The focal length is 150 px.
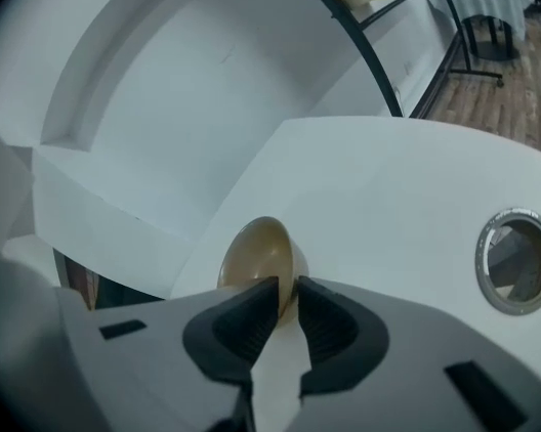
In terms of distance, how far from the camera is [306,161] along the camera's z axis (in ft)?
0.768

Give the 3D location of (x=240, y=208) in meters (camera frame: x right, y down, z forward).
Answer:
(-0.069, -0.017, 0.353)

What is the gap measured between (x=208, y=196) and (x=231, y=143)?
0.772 ft

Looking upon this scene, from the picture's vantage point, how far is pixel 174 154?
51.1cm

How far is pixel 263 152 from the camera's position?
1.345ft

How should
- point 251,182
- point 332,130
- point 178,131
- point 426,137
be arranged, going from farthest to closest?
point 178,131, point 251,182, point 332,130, point 426,137

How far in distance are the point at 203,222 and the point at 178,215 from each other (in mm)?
114

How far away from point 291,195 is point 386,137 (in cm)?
14.8

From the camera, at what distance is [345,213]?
0.143 m

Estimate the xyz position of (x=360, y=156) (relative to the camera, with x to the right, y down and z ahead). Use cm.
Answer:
(10.4, -7.0, 15.5)

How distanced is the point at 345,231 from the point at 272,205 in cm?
14.2

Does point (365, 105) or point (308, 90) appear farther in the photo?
point (365, 105)

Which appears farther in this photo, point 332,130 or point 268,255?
point 332,130

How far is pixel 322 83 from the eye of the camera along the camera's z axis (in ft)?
1.651

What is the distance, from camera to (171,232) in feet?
1.589

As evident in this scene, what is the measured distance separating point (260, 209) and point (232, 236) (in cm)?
9.6

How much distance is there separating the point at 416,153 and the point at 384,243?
0.307 feet

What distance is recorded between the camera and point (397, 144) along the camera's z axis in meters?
0.120

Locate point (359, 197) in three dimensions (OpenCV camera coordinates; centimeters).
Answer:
(8.8, -1.8, 13.8)

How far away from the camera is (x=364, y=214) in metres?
0.127

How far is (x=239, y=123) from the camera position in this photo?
52.2 cm

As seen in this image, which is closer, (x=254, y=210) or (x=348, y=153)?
(x=348, y=153)

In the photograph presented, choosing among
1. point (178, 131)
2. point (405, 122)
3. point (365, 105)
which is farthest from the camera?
point (365, 105)
